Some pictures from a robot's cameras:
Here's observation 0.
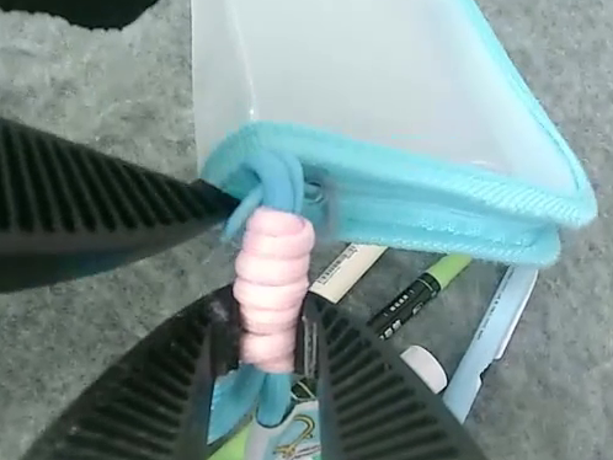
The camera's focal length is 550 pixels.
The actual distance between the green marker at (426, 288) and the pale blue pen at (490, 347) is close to 36 mm.
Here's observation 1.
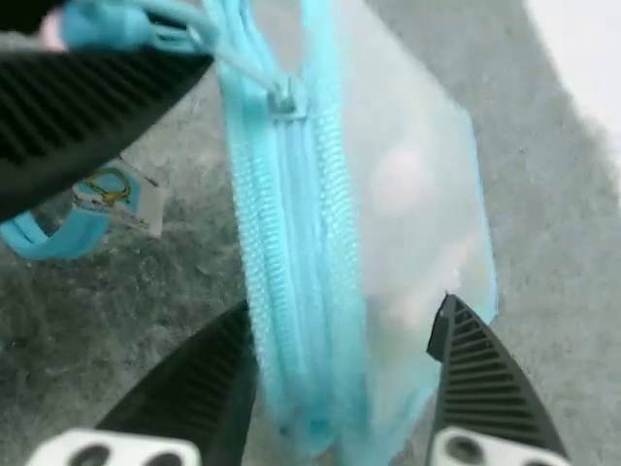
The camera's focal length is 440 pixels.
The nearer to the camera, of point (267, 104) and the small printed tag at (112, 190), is point (267, 104).
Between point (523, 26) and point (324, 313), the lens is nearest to point (324, 313).
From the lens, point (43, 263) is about 172 mm away.
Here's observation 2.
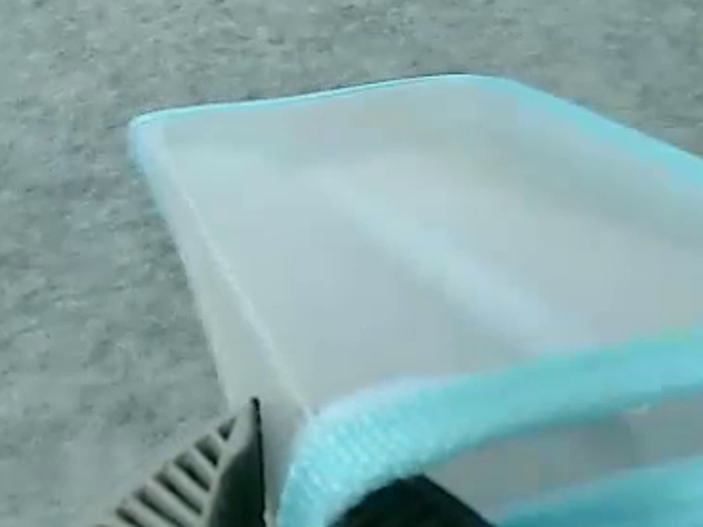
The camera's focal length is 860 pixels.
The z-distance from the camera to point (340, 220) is 225 mm.
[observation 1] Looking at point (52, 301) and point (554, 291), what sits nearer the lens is point (52, 301).
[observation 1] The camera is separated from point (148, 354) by 181 mm.
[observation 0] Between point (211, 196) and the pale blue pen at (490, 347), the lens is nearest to point (211, 196).
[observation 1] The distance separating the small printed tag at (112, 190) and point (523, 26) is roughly 358 mm.
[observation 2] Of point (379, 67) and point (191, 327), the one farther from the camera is point (379, 67).
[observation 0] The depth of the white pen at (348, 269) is 223 mm.
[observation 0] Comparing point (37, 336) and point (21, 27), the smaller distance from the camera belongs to point (37, 336).
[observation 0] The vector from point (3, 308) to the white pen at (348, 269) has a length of 130 mm.
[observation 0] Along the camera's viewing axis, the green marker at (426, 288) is 229 mm out.
